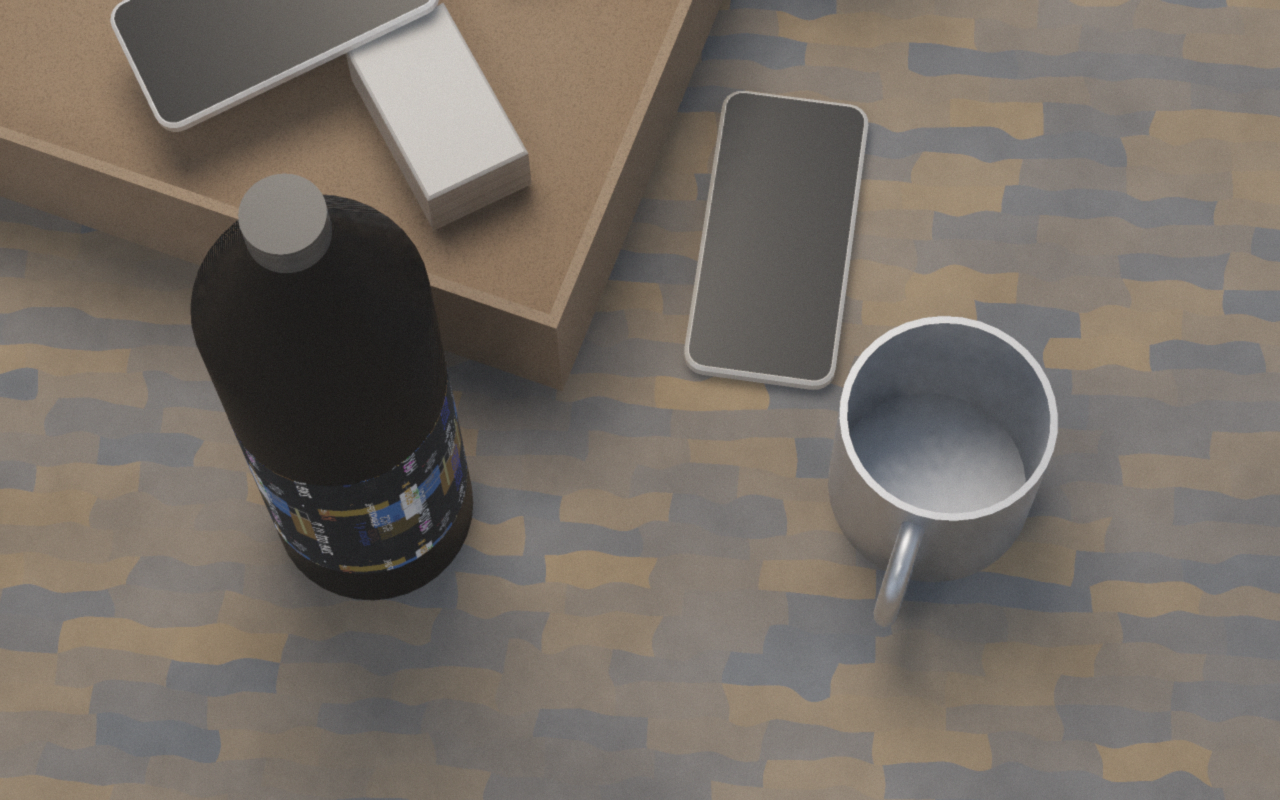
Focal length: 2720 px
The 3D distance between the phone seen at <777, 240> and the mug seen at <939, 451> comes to 12cm.
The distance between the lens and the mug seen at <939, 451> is 121cm.
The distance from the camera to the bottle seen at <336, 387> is 97cm.
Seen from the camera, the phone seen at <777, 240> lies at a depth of 125cm.
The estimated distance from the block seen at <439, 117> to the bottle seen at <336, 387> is 29cm.
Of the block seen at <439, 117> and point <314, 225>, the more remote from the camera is the block seen at <439, 117>.
